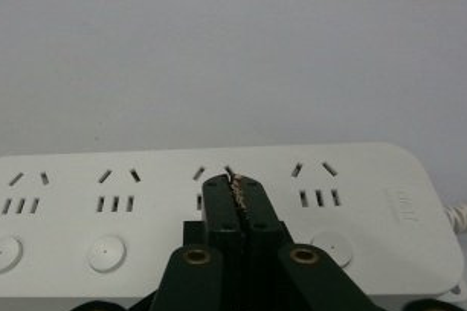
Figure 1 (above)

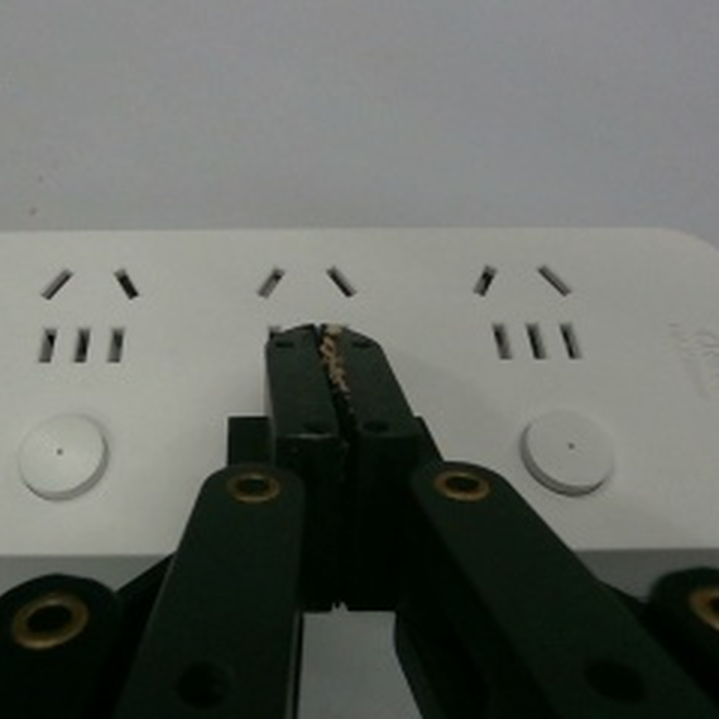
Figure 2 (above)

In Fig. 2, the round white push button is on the right.
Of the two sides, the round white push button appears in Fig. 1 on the left.
